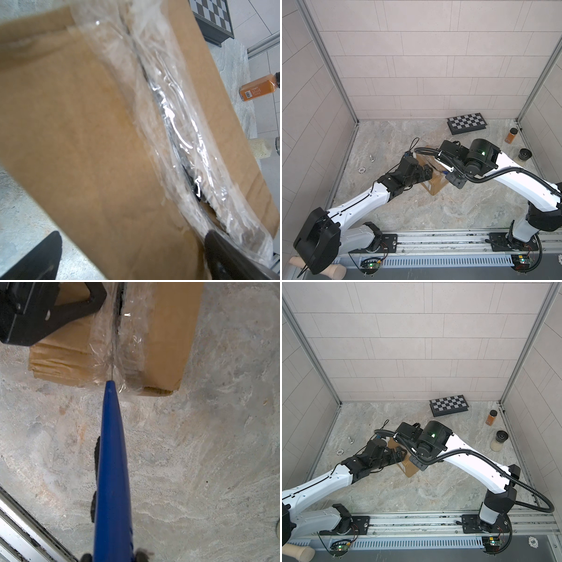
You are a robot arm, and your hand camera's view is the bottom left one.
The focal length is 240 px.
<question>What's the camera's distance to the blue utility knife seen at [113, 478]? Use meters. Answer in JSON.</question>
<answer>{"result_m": 0.087}</answer>
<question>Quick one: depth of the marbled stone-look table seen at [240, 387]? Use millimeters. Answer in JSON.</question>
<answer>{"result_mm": 421}</answer>
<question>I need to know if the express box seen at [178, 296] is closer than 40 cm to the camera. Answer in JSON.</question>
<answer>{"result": true}</answer>
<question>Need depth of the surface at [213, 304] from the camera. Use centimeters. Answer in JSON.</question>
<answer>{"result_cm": 38.4}</answer>
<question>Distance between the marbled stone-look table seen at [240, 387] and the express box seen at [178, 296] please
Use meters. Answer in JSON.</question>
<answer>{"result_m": 0.262}</answer>
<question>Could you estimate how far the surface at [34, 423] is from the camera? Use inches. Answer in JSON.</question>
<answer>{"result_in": 12.6}</answer>
